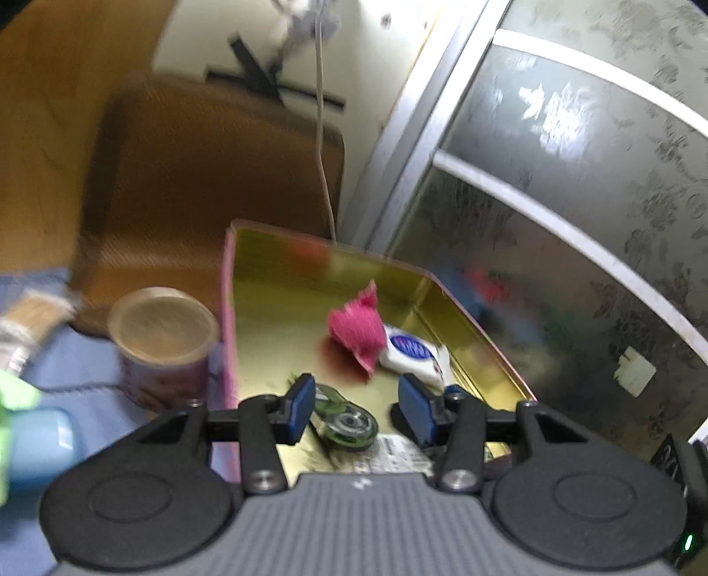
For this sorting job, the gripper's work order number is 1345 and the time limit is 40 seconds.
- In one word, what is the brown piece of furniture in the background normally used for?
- Sitting
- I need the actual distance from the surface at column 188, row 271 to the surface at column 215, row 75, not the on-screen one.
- 24.9 centimeters
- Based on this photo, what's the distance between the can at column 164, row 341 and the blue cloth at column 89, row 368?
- 8.6 centimeters
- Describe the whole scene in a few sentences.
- A black gripper is held over an open container with several small items inside. The container stands on a blue surface, with other objects to its left. Behind it are a brown chair back and a cabinet with patterned panels.
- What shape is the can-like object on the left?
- It is a cylinder with a round top.
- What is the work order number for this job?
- The work order number is 1345.
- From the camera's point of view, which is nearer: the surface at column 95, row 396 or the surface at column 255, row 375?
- the surface at column 95, row 396
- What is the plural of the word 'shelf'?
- The plural of 'shelf' is 'shelves'.
